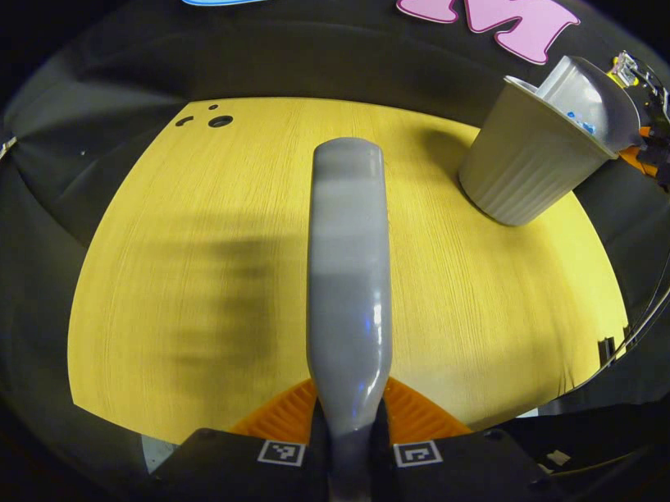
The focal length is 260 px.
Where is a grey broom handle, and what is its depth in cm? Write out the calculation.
Position in the image: (349, 286)
Edge pixels: (307, 344), (391, 342)
Apparent span = √((391 − 307)² + (344 − 342)²) = 84 px
Physical span ≈ 3.2 cm
Distance = focal length × physical span / apparent span = 260 × 3.2 / 84 = 9.9 cm
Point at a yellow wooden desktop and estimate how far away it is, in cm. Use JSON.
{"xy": [197, 286], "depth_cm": 28.1}
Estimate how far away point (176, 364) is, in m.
0.23
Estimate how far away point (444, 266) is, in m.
0.35
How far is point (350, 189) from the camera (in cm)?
10.8
